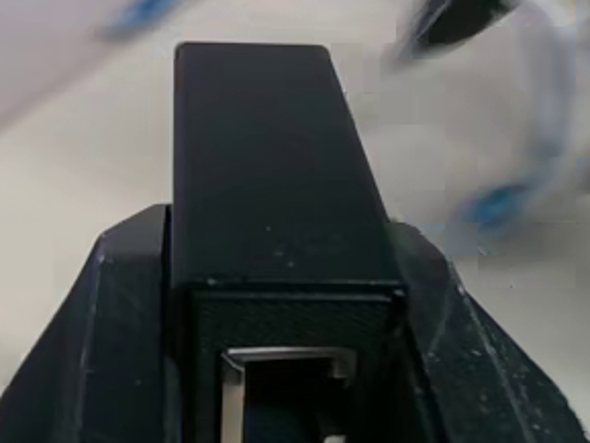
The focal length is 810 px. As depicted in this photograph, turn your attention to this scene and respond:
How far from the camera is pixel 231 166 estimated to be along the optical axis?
0.077 meters

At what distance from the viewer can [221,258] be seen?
0.066 m

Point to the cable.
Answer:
[490, 201]

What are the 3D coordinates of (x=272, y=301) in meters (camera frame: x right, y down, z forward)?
(-0.002, 0.006, 0.064)

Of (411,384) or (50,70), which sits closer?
(411,384)

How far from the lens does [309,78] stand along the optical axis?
0.310 feet

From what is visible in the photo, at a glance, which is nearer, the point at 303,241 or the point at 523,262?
the point at 303,241

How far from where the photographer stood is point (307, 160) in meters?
0.080

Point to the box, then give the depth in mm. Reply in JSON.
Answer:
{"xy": [270, 180], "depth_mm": 76}

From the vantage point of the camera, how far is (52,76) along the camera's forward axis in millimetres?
302

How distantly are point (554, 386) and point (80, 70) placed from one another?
0.275 metres

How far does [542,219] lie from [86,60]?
0.594ft

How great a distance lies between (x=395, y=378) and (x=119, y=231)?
1.19 inches

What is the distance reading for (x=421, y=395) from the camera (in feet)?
0.208

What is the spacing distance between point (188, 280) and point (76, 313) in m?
0.012

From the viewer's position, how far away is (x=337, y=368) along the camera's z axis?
0.225ft

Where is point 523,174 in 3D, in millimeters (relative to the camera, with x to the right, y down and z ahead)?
(81, -17, 302)

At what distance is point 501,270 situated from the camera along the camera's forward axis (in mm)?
257
